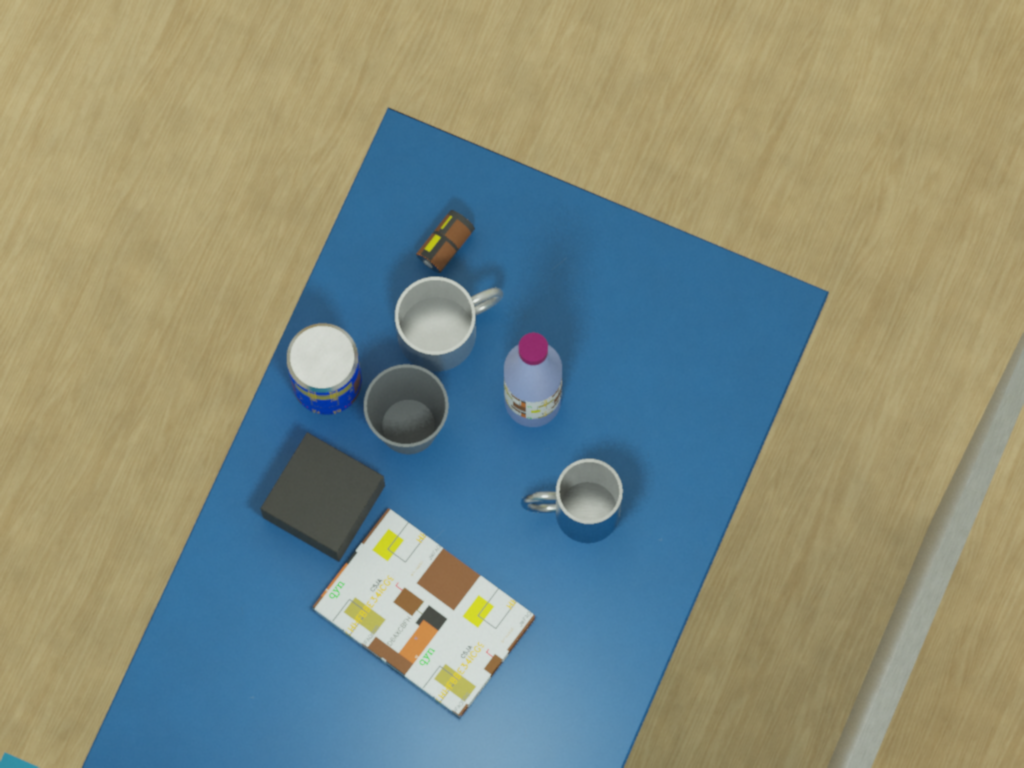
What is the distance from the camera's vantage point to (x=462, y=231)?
4.324 metres

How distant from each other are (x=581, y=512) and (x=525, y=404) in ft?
0.485

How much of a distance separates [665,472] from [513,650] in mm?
249

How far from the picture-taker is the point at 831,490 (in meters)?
5.165

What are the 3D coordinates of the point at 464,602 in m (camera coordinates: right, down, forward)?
(-0.050, 0.228, 4.242)

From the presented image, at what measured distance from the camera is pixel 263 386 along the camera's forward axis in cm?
431.6

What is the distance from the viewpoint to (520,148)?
527.1 cm

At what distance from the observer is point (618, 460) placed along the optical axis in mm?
4296

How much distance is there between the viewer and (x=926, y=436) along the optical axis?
5181 mm

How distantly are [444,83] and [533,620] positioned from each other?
1222 millimetres

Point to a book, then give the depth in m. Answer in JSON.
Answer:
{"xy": [424, 613], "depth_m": 4.239}

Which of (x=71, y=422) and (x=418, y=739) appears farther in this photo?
(x=71, y=422)

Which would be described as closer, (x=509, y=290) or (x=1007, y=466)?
(x=509, y=290)

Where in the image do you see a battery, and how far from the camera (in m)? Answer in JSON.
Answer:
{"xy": [445, 241], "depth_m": 4.318}

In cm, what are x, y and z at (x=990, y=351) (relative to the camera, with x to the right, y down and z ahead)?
(61.3, -4.2, 520.7)

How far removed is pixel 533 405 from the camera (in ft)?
13.800

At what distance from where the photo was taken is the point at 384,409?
4.295 m

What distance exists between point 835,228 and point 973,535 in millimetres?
437
